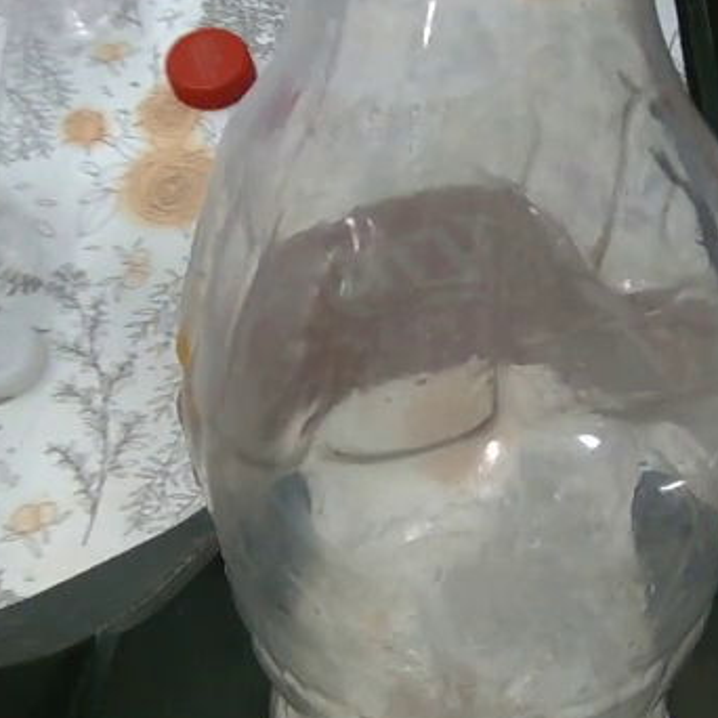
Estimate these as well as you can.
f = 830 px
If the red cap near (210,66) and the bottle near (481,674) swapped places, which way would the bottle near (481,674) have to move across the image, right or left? Left
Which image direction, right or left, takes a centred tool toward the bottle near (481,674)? Right
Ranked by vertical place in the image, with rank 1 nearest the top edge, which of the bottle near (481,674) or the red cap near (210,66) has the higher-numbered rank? The bottle
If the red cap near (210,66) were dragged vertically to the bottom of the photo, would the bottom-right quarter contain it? No
